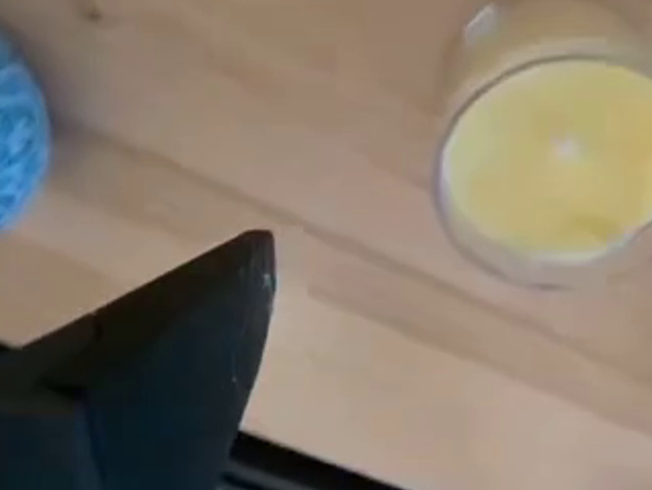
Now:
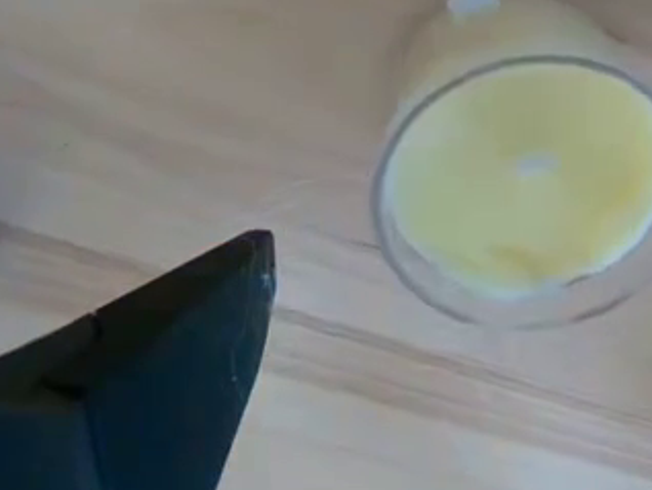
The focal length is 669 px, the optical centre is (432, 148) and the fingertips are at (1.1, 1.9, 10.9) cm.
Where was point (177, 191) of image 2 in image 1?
[271, 119]
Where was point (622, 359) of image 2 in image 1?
[636, 325]
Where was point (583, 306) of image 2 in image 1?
[603, 273]
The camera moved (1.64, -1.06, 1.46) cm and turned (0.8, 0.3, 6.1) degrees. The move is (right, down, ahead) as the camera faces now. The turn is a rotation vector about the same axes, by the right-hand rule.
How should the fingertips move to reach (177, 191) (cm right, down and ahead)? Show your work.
Match in image 1: (271, 119)
Lens distortion: small
Without the rotation = (271, 119) rotated by (-0.8, -0.3, -6.1) degrees = (266, 146)
Disparity in x = 266 − 177 = 89 px
Pixels from centre = 266 − 432 = -166 px
Depth = (focal length × move right − pixels from centre × move ahead) / disparity = (669 × 1.64 − (-166) × 1.46) / 89 = (1097.16 − (-242.36)) / 89 = 1339.52 / 89 = 15.1 cm
Right of the camera = (x − centre x) × depth / focal length = (177 − 432) × 15.1 / 669 = -5.8 cm
Down from the camera = (y − centre y) × depth / focal length = (191 − 148) × 15.1 / 669 = 1.0 cm
Offset = (right, down, depth) − fingertips = (-5.8, 1.0, 15.1) − (1.1, 1.9, 10.9) = (-6.9, -0.9, 4.2) cm
Between the fingers? no
